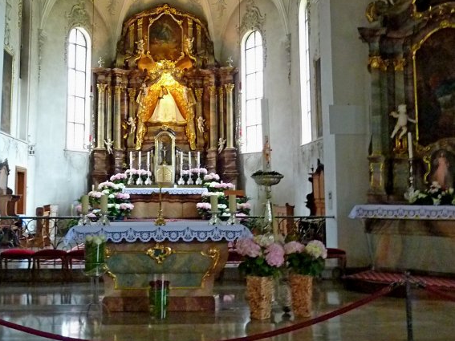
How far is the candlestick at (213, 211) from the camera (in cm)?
934.4
